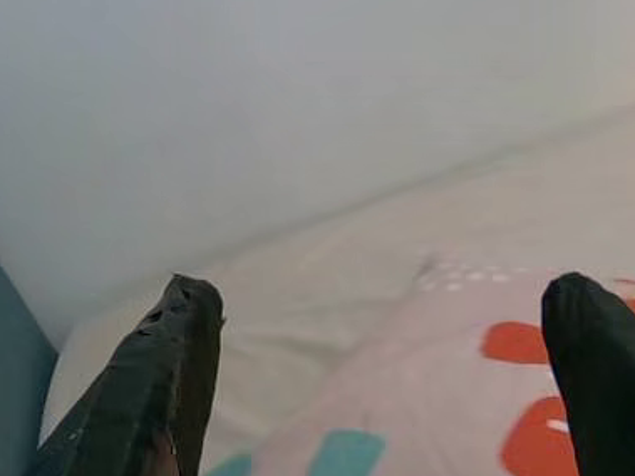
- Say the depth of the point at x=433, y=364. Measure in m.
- 0.465m
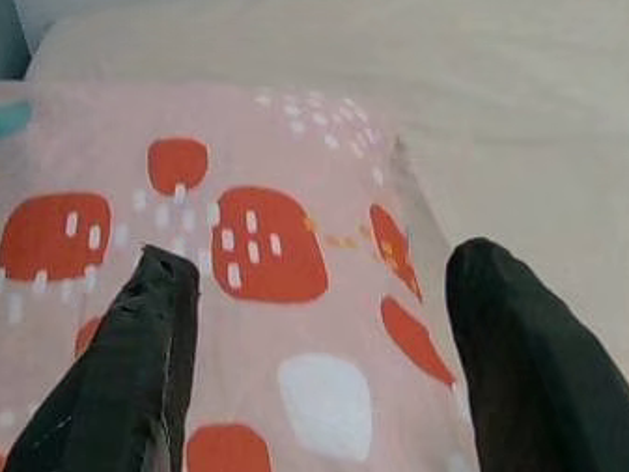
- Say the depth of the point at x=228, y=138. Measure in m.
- 0.489m
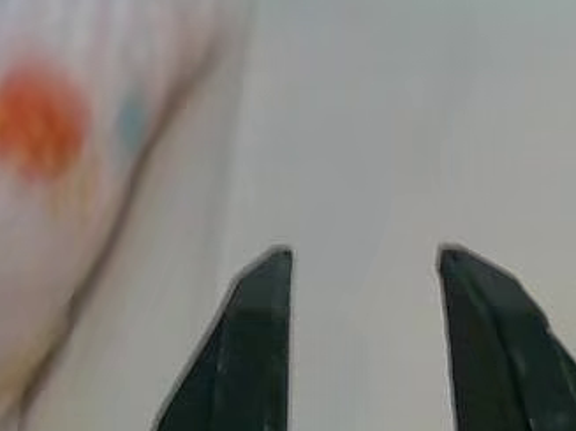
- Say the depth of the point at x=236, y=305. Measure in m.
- 0.088m
